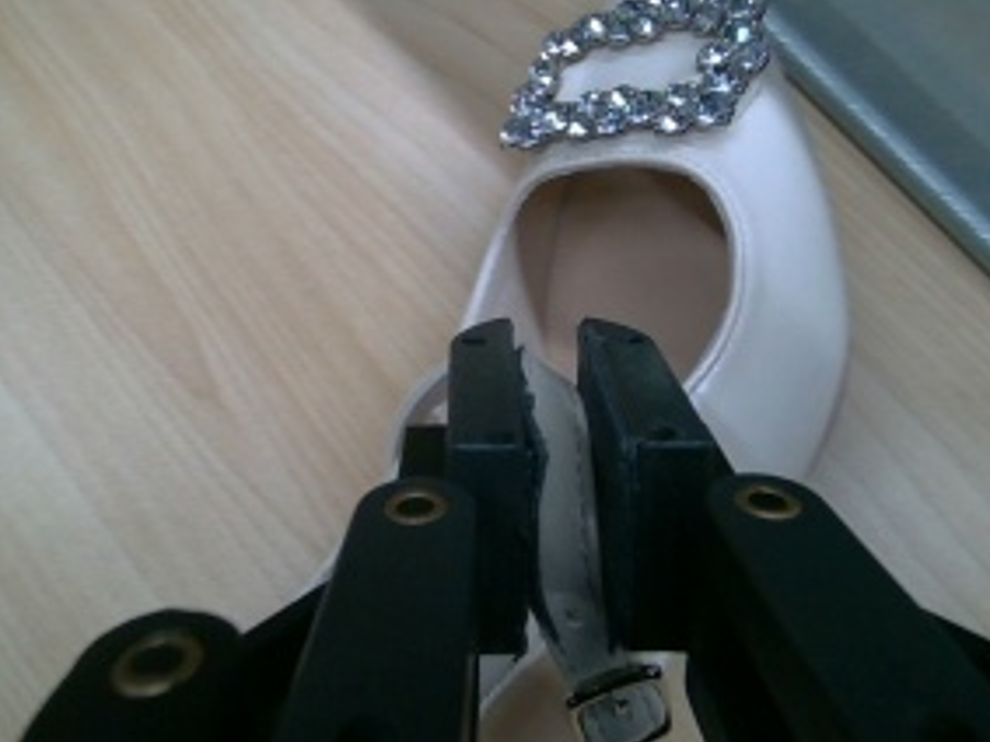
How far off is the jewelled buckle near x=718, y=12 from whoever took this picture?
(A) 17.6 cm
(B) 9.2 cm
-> (A) 17.6 cm
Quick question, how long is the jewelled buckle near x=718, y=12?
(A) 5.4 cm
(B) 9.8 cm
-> (A) 5.4 cm
